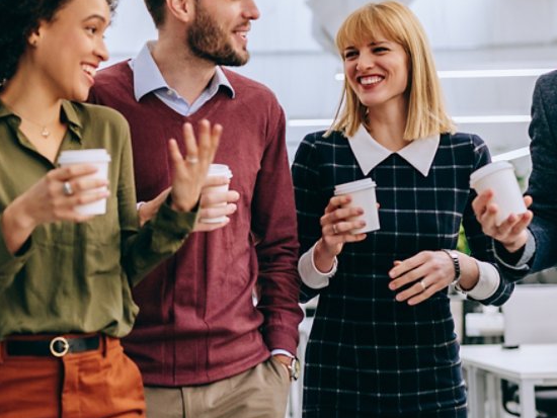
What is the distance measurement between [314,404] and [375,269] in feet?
1.09

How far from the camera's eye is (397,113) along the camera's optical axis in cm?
233

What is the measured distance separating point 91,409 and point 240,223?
1.97ft

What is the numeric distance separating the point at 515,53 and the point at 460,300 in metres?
5.84

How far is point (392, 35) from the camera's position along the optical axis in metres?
2.25

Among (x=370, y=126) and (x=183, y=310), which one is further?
(x=370, y=126)

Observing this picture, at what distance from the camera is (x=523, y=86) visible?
13.0 metres

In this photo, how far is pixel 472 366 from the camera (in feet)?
16.7

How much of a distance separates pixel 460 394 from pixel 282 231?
0.54 metres

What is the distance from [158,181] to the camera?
2.02 meters

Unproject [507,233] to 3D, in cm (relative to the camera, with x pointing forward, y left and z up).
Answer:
(196, -45, -5)

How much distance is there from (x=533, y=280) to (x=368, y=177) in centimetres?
929

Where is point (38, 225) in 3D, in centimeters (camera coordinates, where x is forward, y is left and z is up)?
(155, 36, -2)

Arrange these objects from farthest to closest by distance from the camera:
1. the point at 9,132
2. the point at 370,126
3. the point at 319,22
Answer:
the point at 319,22
the point at 370,126
the point at 9,132

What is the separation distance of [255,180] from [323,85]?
37.1 feet

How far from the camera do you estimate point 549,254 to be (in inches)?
83.3

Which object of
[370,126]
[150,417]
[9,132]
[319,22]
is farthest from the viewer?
[319,22]

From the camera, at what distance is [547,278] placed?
34.3ft

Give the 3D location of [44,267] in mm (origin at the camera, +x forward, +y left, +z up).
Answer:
(1584, 364, -91)

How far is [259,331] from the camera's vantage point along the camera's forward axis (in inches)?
83.7

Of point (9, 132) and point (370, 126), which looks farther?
point (370, 126)

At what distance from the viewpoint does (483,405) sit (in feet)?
16.2

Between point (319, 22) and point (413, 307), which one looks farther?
point (319, 22)
